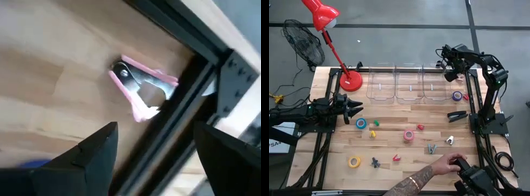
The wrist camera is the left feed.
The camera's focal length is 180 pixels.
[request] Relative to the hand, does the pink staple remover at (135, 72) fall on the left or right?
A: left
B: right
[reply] A
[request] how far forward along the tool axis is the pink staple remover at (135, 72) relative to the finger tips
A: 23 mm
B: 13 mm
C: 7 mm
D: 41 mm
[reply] D
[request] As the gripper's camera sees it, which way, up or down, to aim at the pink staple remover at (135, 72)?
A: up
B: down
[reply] A
